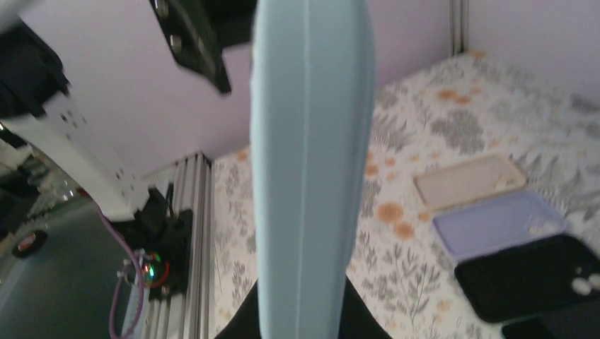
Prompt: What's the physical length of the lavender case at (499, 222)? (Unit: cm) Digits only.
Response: 15.2

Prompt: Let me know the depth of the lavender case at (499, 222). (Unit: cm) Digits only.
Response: 41.9

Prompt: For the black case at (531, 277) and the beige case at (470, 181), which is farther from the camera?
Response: beige case

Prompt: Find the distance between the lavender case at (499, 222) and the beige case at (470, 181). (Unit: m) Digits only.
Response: 0.083

